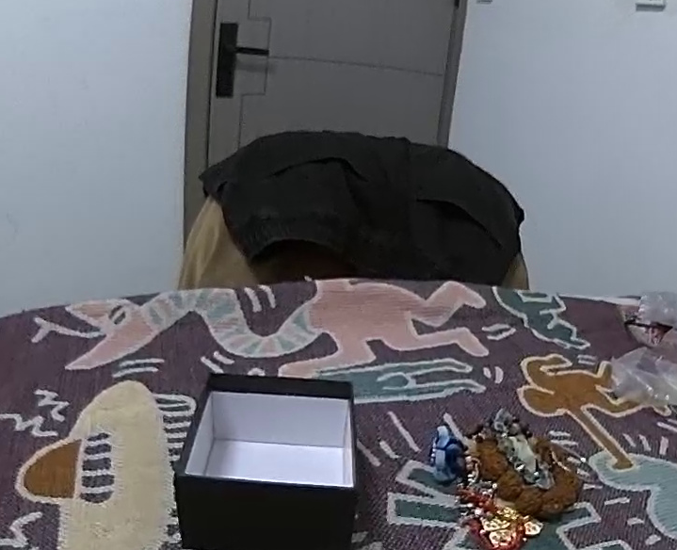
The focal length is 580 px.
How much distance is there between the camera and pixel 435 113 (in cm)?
196.9

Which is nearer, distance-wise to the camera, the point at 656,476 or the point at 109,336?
the point at 656,476

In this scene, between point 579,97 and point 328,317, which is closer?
point 328,317

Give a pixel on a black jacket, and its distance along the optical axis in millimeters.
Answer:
(366, 209), 860 millimeters

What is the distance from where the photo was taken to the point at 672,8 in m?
1.040

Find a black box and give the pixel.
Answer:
[267,468]

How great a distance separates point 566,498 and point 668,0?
1196 mm

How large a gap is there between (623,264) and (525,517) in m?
1.070

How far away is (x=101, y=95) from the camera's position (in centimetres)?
158.8

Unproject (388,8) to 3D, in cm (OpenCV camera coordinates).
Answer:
(15.8, -89.1, 177.0)

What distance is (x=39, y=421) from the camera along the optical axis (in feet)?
1.355

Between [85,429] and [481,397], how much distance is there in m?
0.347

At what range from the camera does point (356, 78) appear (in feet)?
6.012

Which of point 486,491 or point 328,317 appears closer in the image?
point 486,491

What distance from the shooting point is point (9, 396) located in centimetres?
43.8

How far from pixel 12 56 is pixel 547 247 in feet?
5.341

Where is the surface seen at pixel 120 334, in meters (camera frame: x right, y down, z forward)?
(-0.218, 0.054, 0.550)

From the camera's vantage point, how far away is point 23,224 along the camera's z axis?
163.1 cm

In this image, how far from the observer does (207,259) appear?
2.594 feet
